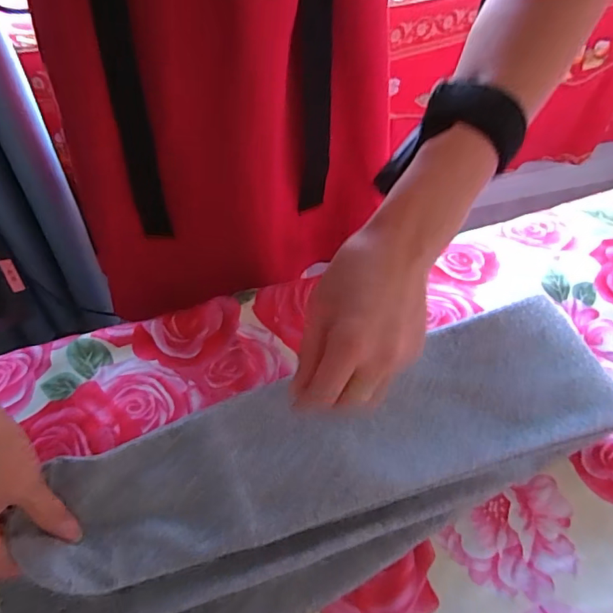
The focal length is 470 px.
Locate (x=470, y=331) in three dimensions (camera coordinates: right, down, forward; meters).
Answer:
(0.132, 0.022, 0.398)

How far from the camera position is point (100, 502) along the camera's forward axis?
0.300 m

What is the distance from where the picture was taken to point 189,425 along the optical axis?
0.334m

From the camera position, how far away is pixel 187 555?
0.979 ft

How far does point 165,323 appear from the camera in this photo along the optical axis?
0.460 meters

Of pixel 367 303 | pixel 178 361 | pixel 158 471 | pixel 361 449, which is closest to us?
pixel 367 303

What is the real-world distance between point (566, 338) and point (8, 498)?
16.74 inches

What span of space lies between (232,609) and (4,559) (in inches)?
5.79

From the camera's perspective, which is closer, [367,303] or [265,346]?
[367,303]

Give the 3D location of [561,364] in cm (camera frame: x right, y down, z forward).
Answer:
(20.1, 4.8, 39.8)

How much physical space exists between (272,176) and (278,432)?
0.871ft

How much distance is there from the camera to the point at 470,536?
1.203 feet

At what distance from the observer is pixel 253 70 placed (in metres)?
0.395

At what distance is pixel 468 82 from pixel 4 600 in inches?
17.11

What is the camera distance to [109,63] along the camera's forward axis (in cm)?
37.3

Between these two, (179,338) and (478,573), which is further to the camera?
(179,338)

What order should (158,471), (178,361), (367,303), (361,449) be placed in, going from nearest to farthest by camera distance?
(367,303) < (158,471) < (361,449) < (178,361)

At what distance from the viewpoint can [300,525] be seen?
12.62 inches

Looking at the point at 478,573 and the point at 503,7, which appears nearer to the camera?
the point at 503,7

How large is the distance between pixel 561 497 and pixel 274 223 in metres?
0.372

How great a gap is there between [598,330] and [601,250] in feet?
0.359

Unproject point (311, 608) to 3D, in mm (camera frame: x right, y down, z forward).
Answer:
(2, 207, 311)

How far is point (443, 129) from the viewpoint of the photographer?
28.2 centimetres
